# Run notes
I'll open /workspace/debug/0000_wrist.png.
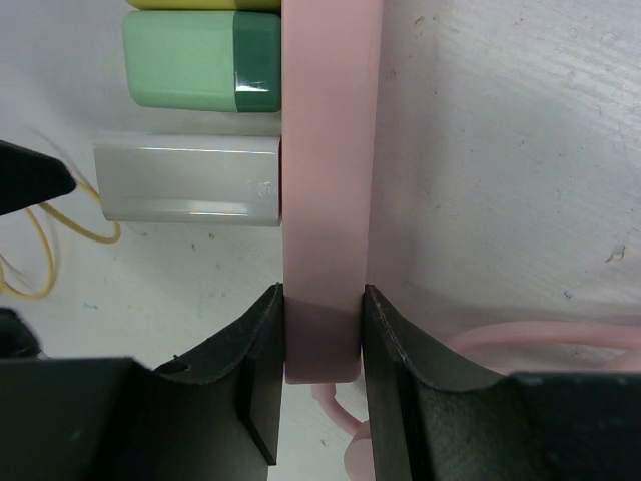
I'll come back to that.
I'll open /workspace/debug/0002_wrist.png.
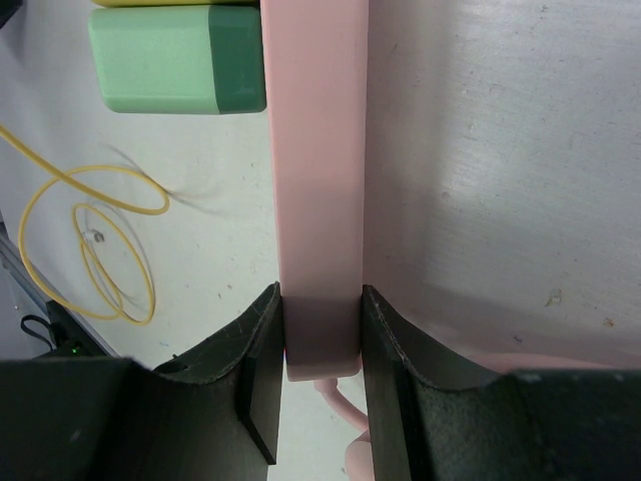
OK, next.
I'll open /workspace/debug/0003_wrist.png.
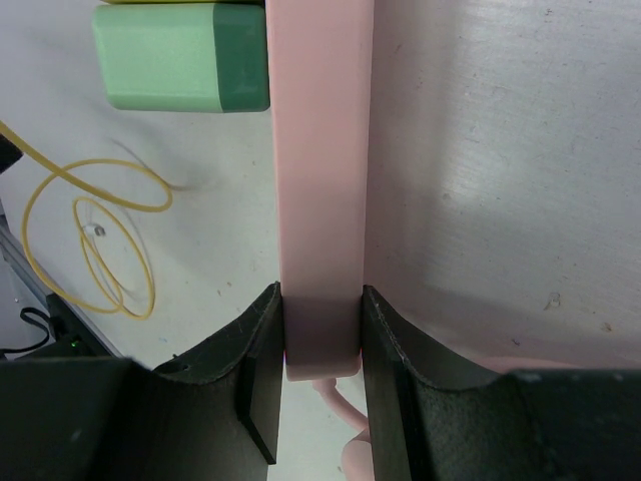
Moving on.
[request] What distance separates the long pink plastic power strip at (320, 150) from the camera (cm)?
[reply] 10.8
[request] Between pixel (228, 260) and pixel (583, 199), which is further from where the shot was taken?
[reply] pixel (228, 260)
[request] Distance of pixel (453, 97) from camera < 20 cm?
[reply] yes
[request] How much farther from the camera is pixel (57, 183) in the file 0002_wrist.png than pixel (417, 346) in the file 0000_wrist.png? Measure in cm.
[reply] 26.7
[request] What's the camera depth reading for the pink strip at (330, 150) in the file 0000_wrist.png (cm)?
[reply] 11.2
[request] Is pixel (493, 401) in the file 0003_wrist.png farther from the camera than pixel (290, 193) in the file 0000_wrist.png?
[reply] no
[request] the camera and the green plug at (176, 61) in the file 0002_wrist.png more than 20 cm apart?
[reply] no
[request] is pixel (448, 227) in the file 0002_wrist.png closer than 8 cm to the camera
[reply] no
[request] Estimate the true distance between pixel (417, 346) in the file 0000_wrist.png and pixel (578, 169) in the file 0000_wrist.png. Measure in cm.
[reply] 8.4
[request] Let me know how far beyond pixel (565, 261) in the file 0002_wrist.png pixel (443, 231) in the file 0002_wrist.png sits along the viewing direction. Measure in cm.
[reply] 2.1
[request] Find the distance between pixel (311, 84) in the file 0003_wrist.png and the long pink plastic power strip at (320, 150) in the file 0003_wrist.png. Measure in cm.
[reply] 1.7
